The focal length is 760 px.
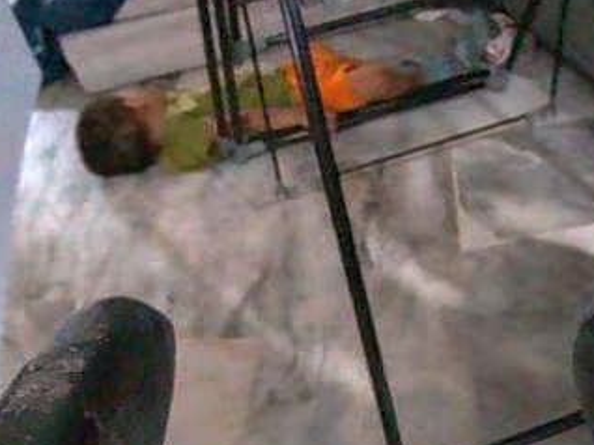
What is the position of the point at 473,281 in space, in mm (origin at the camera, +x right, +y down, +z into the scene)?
(244, 82, 1039)

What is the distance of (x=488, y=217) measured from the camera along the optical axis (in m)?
1.135

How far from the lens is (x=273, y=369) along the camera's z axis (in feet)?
3.174

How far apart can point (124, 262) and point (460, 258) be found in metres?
0.502

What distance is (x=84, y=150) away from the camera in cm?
130.7

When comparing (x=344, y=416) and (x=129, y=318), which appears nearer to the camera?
(x=129, y=318)

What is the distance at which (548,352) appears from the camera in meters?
0.930

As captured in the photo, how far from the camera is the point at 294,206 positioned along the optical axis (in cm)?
121.3

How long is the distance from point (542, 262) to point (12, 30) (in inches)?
34.34

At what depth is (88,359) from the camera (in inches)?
3.04

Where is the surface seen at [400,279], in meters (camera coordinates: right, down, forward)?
(0.146, 0.081, 1.060)

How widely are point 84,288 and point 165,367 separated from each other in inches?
42.62

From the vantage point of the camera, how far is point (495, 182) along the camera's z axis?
46.97 inches

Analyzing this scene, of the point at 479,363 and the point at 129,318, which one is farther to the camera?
the point at 479,363

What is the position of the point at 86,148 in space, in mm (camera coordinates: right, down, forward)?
(-350, -121, 1305)

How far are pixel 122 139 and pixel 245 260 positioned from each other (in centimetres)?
33.4

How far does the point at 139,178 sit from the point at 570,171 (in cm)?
71.2

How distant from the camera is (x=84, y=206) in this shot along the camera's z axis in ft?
4.219

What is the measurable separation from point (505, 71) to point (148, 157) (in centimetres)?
63.5

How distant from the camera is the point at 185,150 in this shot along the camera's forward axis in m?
1.286
